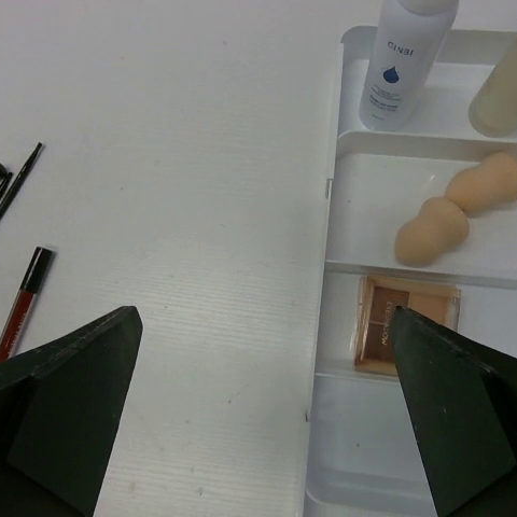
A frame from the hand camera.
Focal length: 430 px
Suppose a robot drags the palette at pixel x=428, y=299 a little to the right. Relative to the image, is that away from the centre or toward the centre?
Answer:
Away from the centre.
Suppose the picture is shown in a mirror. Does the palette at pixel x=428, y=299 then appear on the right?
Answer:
No.
